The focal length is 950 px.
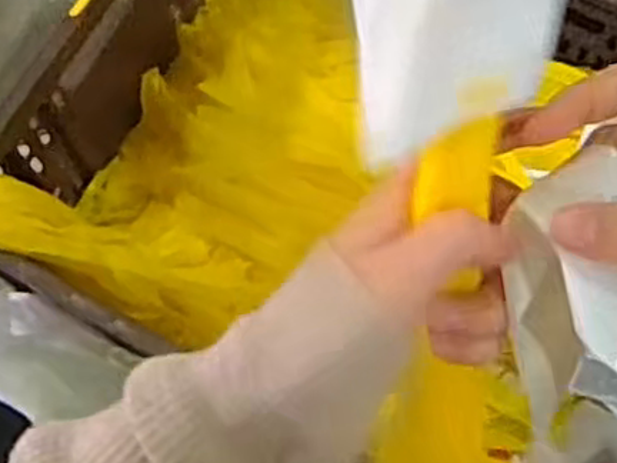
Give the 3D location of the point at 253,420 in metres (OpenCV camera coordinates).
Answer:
(-0.016, 0.057, 0.288)

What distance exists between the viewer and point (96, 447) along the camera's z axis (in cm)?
29.7

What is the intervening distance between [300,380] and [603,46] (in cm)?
55.0

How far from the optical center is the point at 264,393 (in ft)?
0.932

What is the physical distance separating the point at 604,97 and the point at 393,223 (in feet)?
0.258

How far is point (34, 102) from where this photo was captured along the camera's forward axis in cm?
71.4

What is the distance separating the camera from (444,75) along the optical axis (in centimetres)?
25.9

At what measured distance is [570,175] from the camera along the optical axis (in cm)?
31.0

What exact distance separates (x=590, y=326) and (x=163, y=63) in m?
0.667

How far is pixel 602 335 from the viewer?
0.280 meters

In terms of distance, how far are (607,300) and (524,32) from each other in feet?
0.283

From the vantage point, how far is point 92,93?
0.803 m

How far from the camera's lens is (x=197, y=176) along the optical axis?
2.783 ft

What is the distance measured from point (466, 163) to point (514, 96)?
0.027 metres

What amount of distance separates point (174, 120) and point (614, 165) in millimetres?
590

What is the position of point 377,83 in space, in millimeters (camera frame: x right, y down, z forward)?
(18, -39, 251)

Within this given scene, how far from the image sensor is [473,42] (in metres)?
0.269

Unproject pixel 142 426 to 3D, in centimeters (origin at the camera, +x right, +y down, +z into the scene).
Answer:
(-5.0, 5.9, 29.1)
